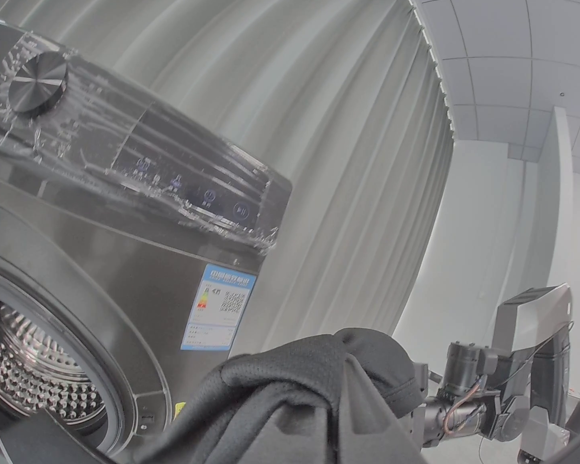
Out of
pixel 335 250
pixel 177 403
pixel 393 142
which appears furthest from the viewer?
pixel 393 142

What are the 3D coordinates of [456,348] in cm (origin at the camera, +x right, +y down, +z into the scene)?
(19.9, 14.3, 17.9)

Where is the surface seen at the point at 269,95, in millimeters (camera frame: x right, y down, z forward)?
(-81, -443, 617)

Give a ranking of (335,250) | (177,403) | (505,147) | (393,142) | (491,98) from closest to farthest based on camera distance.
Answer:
(177,403)
(335,250)
(393,142)
(491,98)
(505,147)

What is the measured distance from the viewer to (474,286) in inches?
62.25

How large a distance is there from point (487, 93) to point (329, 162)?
7.050 feet

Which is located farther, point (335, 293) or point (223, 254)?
point (335, 293)

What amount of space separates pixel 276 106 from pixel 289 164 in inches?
8.15

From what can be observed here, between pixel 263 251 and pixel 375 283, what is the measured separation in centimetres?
136.2

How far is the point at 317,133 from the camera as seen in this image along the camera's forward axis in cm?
79.4

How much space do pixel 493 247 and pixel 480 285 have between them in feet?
1.494

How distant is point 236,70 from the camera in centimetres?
58.5

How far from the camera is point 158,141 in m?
0.170

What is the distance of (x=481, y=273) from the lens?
5.134ft

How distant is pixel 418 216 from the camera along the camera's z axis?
1637 mm

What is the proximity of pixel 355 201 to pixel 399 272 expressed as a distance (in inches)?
39.68

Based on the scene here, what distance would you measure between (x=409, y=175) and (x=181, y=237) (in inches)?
64.35

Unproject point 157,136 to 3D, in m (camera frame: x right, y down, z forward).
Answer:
(-0.123, -0.087, 0.169)

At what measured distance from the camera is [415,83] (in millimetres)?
1211

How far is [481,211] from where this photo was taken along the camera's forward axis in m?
1.726

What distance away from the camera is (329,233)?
3.294 ft

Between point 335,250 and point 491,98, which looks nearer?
point 335,250

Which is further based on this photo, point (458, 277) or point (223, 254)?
point (458, 277)
